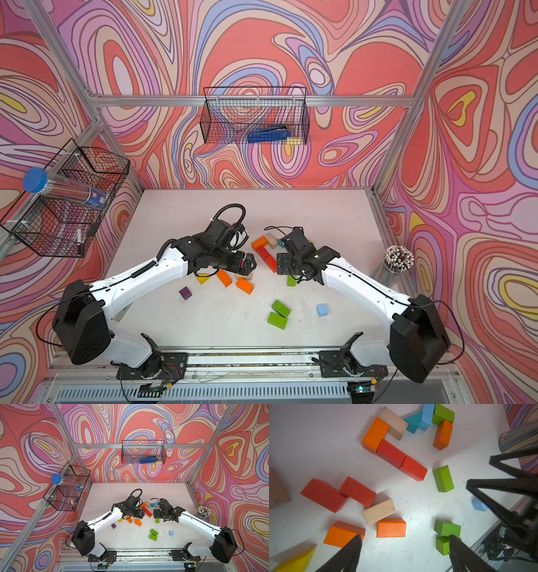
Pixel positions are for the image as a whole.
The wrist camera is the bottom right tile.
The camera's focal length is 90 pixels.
how much distance between gripper fingers and the yellow wedge at (293, 560)
Give it in millimeters. Reply in plain English.
roughly 186 mm
